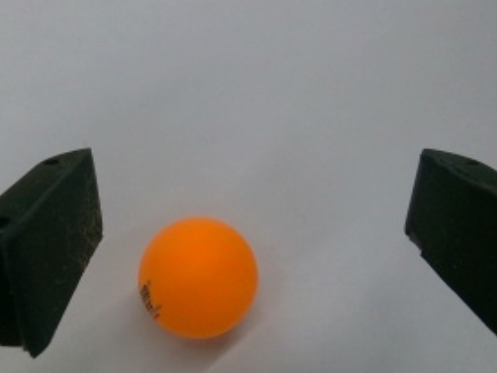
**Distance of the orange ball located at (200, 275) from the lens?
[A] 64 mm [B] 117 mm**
B

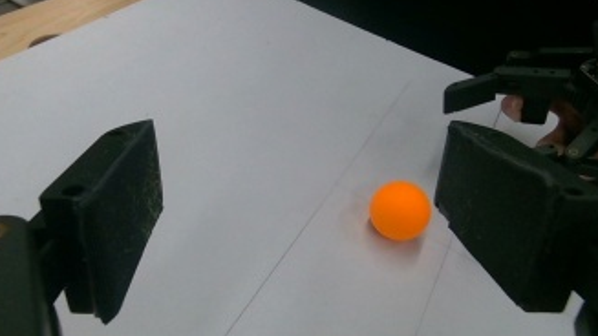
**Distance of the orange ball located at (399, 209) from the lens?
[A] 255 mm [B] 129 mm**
A

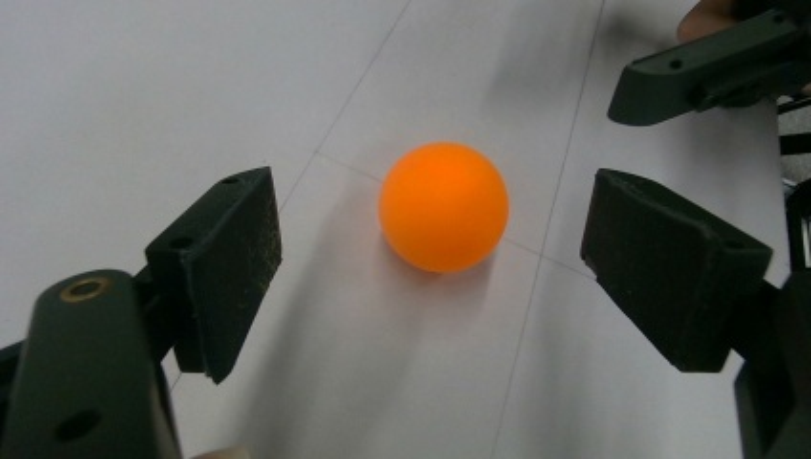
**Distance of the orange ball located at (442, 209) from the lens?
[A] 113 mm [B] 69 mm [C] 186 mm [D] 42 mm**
A

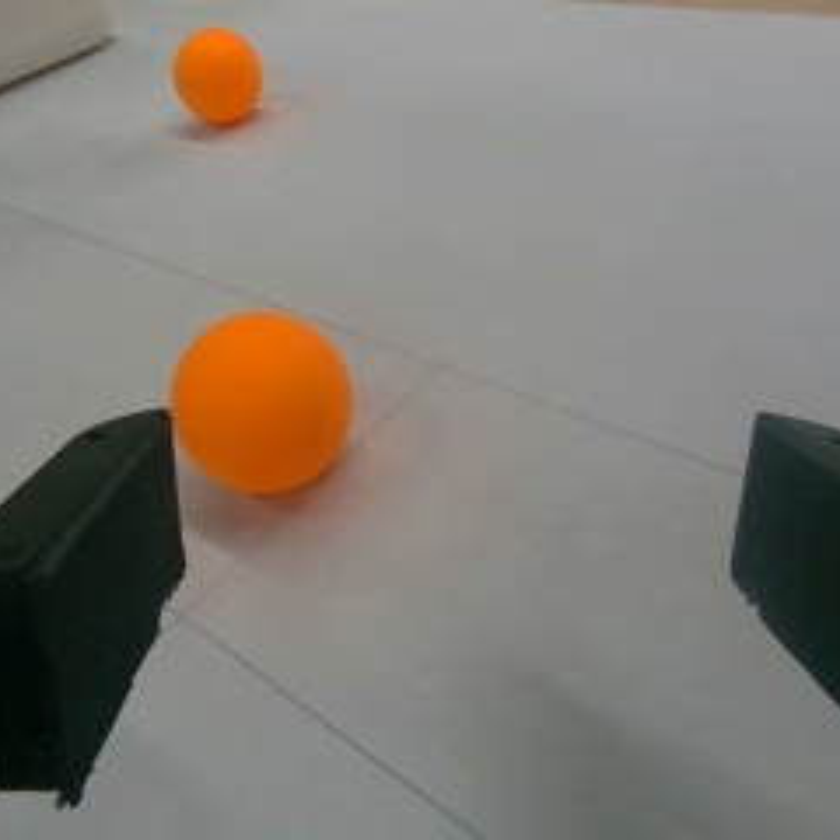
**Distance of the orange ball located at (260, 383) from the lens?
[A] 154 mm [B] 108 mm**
A

